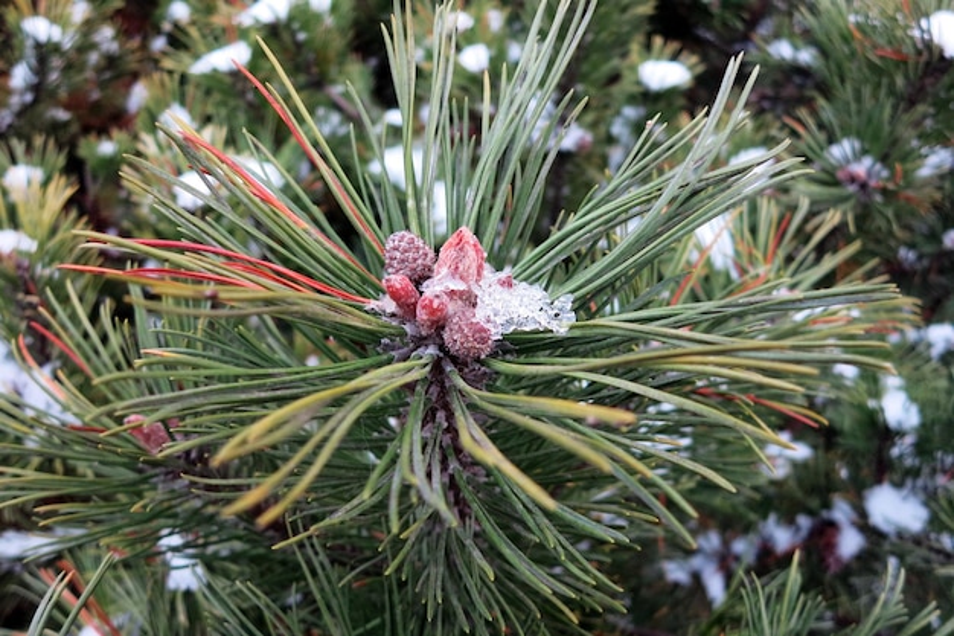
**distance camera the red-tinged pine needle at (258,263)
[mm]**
The red-tinged pine needle at (258,263) sits about 162 mm away.

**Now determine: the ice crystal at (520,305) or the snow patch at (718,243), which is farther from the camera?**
That would be the snow patch.

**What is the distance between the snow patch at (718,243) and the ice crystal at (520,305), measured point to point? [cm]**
About 12.2 cm.

